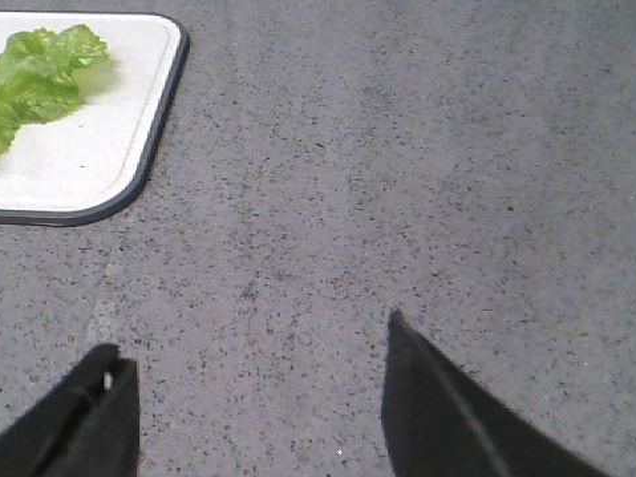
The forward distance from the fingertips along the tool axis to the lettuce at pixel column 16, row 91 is 15 inches.
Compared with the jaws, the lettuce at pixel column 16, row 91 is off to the left.
